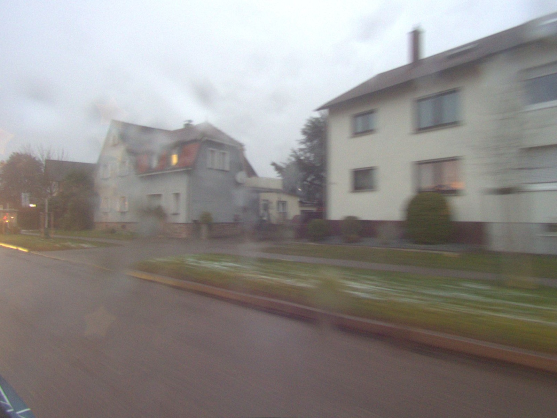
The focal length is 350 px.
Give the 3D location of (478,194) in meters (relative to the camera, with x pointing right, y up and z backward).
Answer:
(7.70, 0.53, -13.61)

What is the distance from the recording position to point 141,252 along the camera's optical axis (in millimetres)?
14768

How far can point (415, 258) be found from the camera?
11.5 metres

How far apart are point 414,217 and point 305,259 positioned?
15.0ft

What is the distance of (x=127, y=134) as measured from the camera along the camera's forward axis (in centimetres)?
2922

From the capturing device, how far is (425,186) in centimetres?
1325

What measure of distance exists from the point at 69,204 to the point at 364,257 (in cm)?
3303

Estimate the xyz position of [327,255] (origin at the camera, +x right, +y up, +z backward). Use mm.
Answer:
(1866, -1708, -13291)

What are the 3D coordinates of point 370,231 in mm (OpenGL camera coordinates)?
(4472, -1066, -17101)

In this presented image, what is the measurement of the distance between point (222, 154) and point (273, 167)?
1956cm

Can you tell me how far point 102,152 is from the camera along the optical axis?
30540 mm

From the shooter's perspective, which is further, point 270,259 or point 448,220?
point 448,220

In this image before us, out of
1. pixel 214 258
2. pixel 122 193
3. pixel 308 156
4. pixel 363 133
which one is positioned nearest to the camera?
pixel 214 258

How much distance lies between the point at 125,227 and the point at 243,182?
1069cm

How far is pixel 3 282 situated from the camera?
784 centimetres

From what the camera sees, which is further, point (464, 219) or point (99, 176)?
point (99, 176)

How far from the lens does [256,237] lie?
19918 millimetres

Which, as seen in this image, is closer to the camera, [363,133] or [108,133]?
[363,133]

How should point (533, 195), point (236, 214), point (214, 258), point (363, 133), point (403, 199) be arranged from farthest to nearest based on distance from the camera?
point (236, 214) → point (363, 133) → point (403, 199) → point (533, 195) → point (214, 258)

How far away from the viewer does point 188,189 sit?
22855 mm

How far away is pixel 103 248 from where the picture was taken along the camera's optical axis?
1701cm

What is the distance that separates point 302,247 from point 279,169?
30141 millimetres

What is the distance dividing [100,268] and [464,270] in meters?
10.7
